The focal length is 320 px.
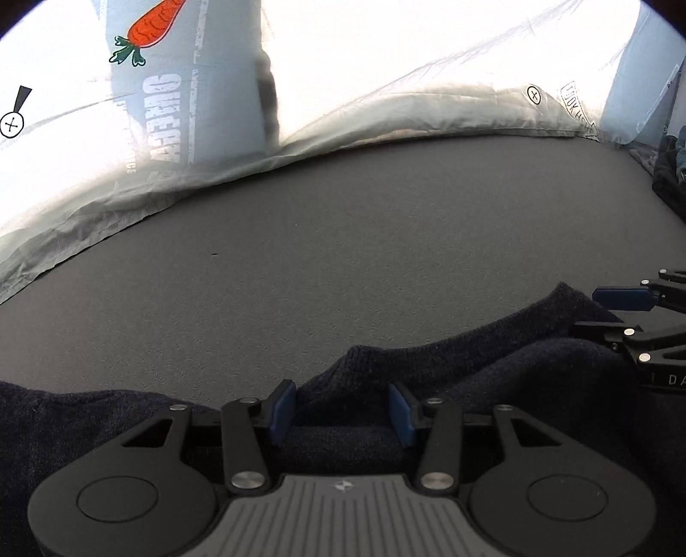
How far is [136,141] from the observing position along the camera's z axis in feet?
0.66

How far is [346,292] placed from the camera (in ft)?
0.66

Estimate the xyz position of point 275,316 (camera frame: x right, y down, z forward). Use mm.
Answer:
(-40, 2, 192)

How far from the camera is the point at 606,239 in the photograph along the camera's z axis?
0.23 m

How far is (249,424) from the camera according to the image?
0.276 ft

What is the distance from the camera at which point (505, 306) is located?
0.640 feet

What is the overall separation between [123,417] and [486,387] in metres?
0.17

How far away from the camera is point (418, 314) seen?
0.19 metres

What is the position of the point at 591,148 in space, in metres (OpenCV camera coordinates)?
(0.393, -0.258, 0.339)

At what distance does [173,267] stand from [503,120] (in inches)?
15.74

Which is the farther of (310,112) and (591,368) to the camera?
(310,112)

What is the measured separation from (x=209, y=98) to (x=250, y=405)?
0.784ft

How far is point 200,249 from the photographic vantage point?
222 millimetres

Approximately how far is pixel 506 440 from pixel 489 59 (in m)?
0.38

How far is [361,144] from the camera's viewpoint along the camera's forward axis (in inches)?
11.07

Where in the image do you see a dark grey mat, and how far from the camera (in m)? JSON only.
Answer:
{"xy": [343, 240], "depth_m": 0.223}

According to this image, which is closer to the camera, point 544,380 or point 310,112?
point 544,380

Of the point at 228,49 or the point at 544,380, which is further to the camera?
the point at 228,49

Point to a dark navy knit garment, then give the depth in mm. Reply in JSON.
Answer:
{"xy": [471, 368], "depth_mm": 148}
